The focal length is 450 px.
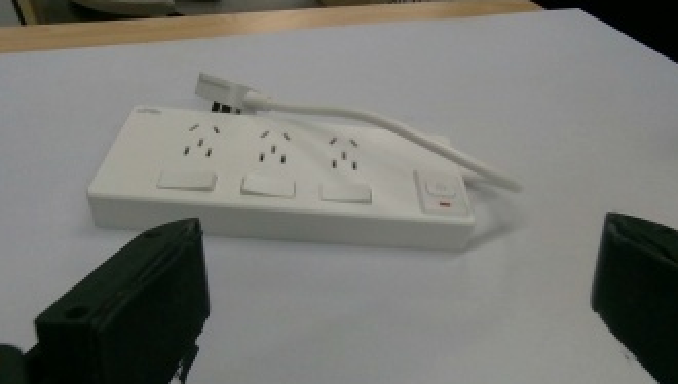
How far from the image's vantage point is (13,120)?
30.9cm

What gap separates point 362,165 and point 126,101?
190mm

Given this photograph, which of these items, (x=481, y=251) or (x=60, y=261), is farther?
(x=481, y=251)

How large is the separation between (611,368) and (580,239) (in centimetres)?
9.5

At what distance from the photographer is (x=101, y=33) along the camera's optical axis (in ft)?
1.486

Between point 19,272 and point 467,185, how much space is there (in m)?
0.272

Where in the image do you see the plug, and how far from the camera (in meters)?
[224, 91], 0.300 meters

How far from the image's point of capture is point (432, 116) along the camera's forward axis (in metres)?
0.383

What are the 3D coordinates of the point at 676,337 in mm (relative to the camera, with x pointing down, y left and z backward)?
(24, -56, -70)

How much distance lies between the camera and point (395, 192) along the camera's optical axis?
266 mm

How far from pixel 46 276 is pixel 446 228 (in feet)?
0.696

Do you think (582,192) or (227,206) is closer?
(227,206)

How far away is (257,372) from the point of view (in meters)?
0.200

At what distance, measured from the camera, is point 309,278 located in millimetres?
242

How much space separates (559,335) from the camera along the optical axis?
0.769 feet

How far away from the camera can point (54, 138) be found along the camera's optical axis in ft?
0.984

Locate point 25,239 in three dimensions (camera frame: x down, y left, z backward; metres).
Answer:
(0.025, 0.165, -0.239)

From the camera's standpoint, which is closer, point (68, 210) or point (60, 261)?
point (60, 261)

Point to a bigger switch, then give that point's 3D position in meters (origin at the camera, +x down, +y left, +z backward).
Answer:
(436, 192), at (0.000, -0.059, -0.267)
